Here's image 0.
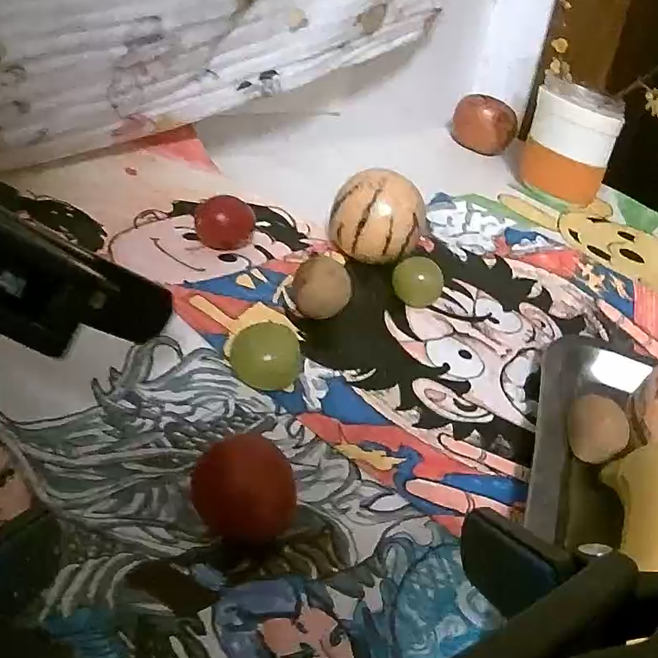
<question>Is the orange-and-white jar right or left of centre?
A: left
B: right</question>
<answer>B: right</answer>
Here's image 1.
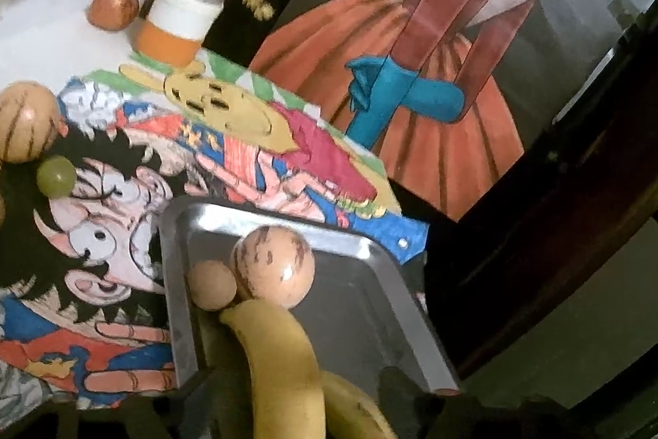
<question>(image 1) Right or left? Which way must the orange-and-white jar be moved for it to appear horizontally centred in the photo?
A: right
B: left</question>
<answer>A: right</answer>
